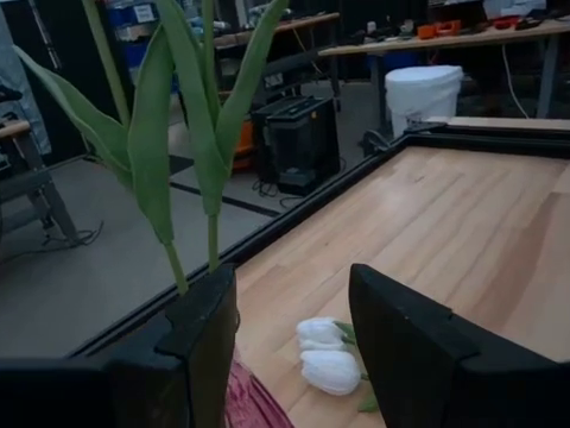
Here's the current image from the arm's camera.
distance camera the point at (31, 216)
~247.2 centimeters
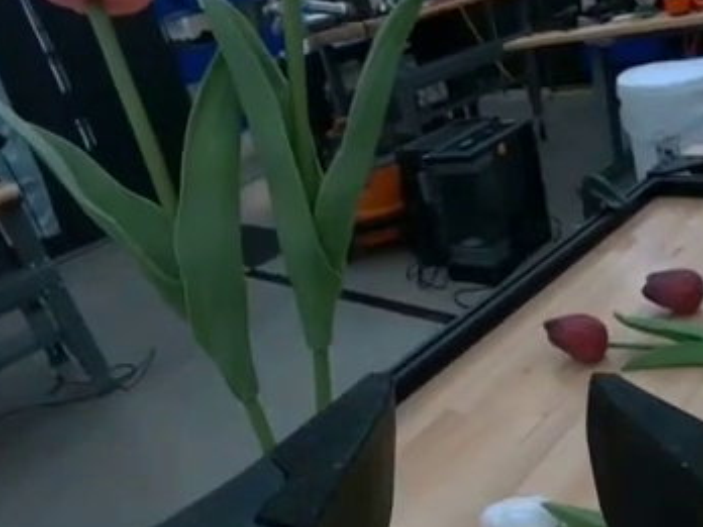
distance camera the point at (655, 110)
~226.3 centimeters
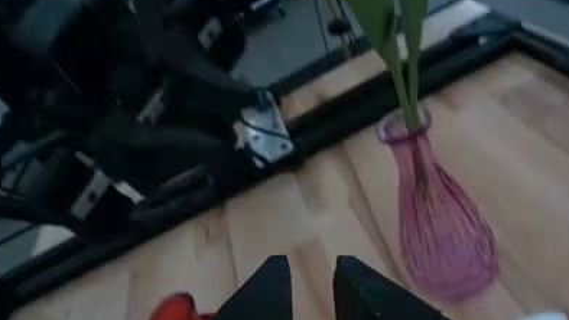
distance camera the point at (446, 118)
~50.8 centimeters
